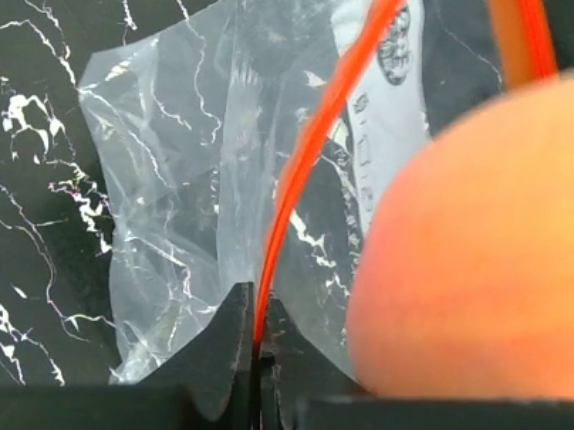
Question: Please report the distance between the lens and the spot at (x=195, y=274). (in inches)
Answer: Approximately 12.8 in

Question: In terms of depth, which comes first from the camera: the spot at (x=390, y=263) or the spot at (x=61, y=359)?
Answer: The spot at (x=390, y=263)

Question: Work out which of the spot at (x=425, y=175) and the spot at (x=202, y=261) is closer to the camera.
Answer: The spot at (x=425, y=175)

Question: What is the true 3D distance from the spot at (x=61, y=359) to the spot at (x=88, y=256)? (in inches)
Answer: Approximately 2.7 in

Question: For this image, determine the depth of the spot at (x=88, y=256). (in inches)
Answer: Approximately 13.3 in

